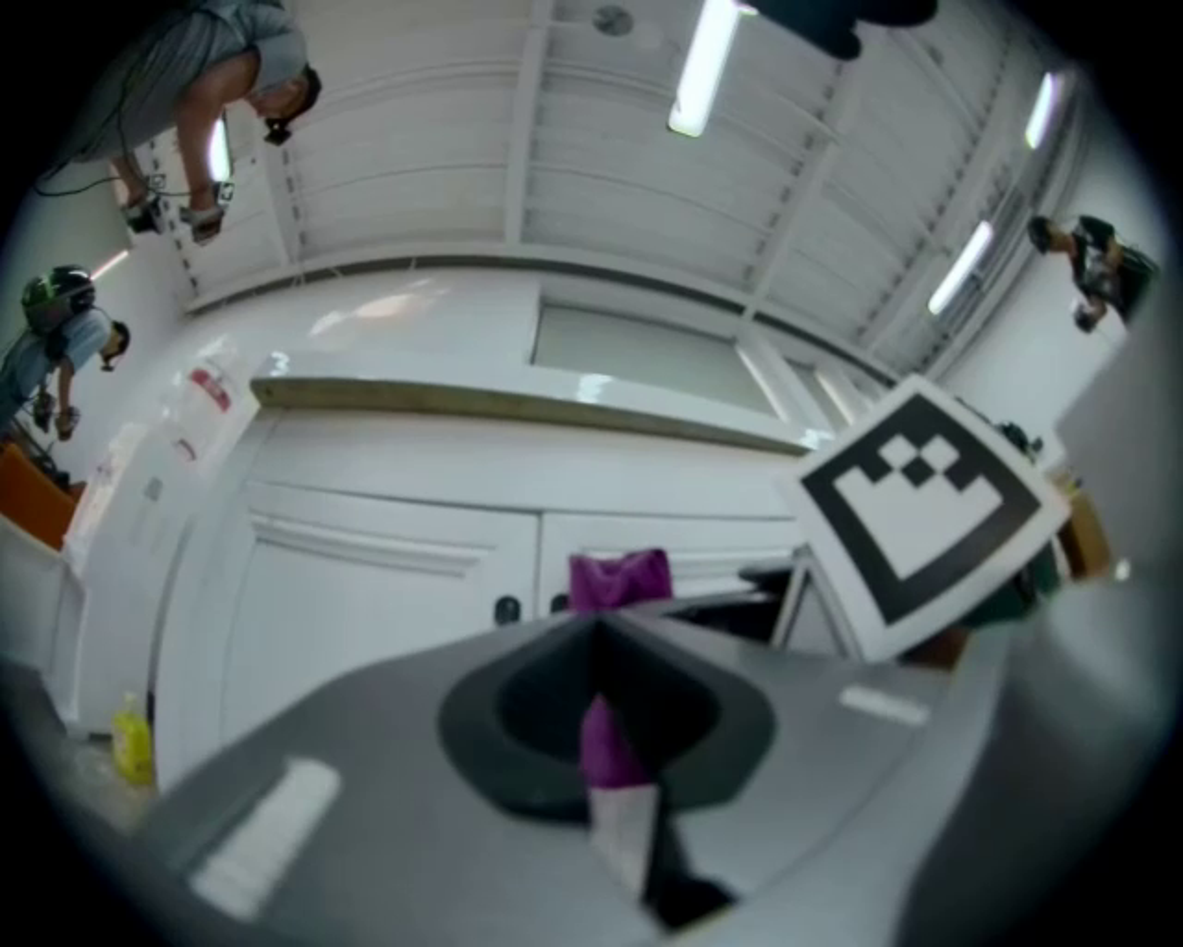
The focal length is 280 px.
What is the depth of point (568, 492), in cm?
22.7
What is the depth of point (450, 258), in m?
1.57
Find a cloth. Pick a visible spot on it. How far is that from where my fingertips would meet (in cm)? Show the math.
Where the fingertips would meet: pixel (613, 602), depth ≈ 11.0 cm
Cloth: pixel (621, 579), depth ≈ 14.8 cm
Ahead = object depth − fingertip depth = 14.8 − 11.0 = 3.8 cm
Right of the fingertips ≈ 0.7 cm
Down from the fingertips ≈ 0.5 cm
Distance = √(ahead² + right² + down²) = √(3.8² + 0.7² + 0.5²) = 3.9 cm
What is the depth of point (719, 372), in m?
1.76
